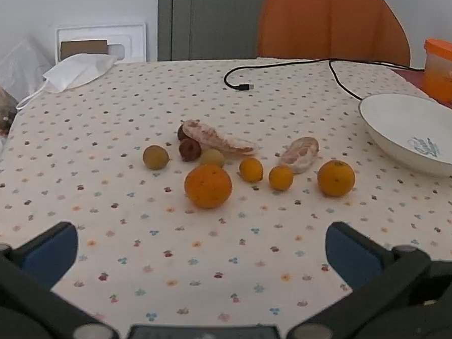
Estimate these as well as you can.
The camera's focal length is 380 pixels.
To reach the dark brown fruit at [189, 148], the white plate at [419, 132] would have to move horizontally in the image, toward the left.
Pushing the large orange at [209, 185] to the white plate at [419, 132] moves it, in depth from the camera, farther
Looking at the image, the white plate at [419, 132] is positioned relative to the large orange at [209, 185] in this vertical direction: up.
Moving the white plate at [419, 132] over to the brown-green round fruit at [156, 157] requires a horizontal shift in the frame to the left.
